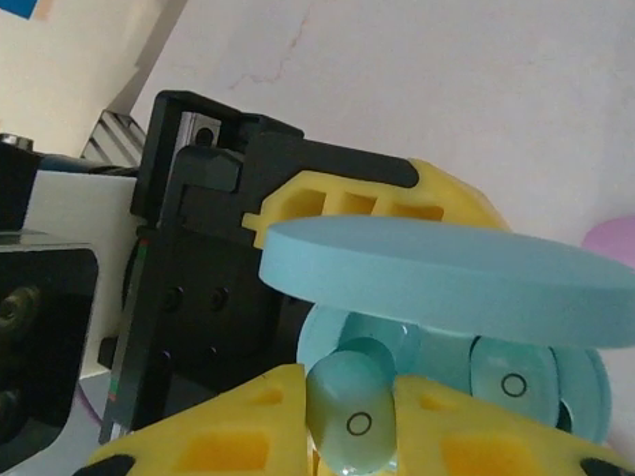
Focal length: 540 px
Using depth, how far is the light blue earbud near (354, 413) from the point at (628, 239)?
280 millimetres
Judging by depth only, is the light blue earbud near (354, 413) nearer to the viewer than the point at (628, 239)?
yes
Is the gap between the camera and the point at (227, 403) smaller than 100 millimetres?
yes
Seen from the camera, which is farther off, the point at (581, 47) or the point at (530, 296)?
the point at (581, 47)
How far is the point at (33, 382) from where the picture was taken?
99 millimetres
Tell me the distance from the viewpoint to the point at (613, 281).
64 millimetres
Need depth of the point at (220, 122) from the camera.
146 millimetres
